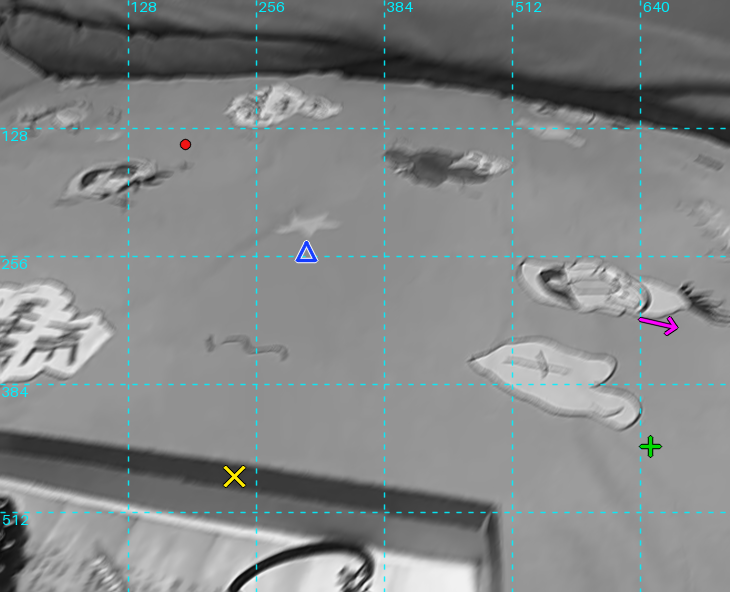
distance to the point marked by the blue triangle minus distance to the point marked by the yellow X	0.259 m.
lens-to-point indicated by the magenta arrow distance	0.444 m.
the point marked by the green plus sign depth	0.332 m.
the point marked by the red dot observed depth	0.768 m.
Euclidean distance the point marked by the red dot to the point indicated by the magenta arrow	0.565 m.
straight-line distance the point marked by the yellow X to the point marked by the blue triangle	0.280 m.
